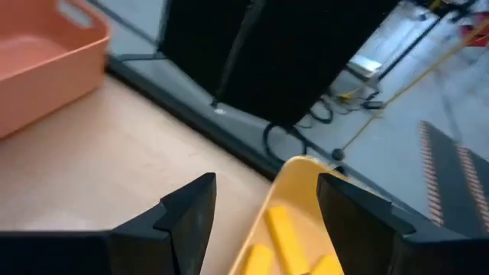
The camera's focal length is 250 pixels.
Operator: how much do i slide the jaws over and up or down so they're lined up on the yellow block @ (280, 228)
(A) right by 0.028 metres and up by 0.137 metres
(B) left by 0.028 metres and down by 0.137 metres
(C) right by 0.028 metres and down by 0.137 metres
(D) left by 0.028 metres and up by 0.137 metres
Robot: C
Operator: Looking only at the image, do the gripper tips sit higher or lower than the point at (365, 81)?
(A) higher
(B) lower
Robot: B
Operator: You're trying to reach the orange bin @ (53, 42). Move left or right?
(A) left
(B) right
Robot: A
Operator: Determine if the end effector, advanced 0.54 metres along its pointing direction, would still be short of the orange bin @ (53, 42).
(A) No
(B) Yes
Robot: A
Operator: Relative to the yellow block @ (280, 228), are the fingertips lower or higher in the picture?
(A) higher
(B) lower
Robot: A
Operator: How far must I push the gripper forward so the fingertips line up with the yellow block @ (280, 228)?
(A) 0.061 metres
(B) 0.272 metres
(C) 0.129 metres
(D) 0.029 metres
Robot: C
